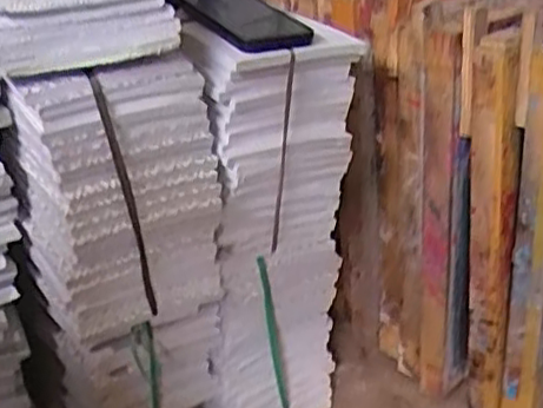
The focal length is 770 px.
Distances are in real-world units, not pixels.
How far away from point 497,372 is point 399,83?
35.5 centimetres

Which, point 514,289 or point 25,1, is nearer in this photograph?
point 25,1

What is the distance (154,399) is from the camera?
0.790 metres

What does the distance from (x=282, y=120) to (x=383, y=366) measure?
0.422 m

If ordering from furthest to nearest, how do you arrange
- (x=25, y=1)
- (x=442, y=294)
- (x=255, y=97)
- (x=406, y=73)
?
1. (x=442, y=294)
2. (x=406, y=73)
3. (x=255, y=97)
4. (x=25, y=1)

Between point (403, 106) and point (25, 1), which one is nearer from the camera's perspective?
point (25, 1)

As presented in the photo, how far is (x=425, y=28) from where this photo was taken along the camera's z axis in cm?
78.3

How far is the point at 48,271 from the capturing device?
0.728 meters

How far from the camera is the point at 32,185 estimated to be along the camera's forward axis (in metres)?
0.724

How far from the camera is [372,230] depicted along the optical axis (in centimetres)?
95.9

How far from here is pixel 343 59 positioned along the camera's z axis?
759 mm

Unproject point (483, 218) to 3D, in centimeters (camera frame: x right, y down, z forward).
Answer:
(22.7, 1.6, 81.5)

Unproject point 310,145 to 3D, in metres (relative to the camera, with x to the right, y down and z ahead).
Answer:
(0.039, -0.059, 0.770)

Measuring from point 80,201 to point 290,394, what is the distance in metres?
0.382

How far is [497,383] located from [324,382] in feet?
0.675

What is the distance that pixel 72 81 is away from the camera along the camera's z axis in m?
0.630

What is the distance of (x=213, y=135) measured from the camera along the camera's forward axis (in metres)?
0.725

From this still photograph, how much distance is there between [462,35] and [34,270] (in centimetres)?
49.0

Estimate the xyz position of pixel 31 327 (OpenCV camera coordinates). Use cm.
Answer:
(-25.4, 13.0, 82.2)

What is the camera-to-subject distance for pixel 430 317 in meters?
0.927

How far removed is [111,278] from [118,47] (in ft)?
0.684

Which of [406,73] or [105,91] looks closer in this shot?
[105,91]

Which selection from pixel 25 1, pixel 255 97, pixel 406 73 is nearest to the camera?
pixel 25 1
